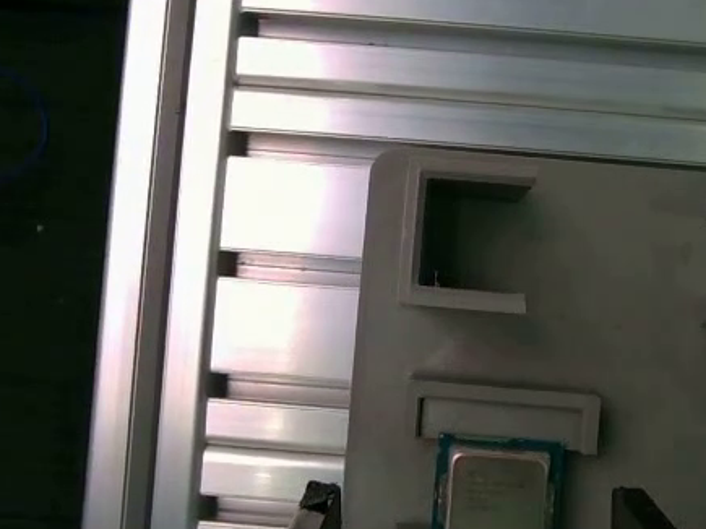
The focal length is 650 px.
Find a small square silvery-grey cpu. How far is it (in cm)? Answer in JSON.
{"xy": [495, 484], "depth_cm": 18.8}
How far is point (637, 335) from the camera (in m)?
0.203
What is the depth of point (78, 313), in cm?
106.8
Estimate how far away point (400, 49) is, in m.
0.214
